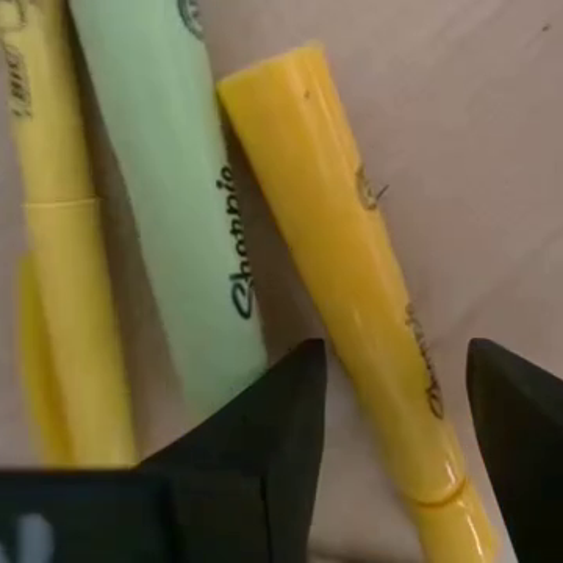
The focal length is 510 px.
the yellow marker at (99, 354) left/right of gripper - Left
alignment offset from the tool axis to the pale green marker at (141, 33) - Left: 4 cm; up: 6 cm
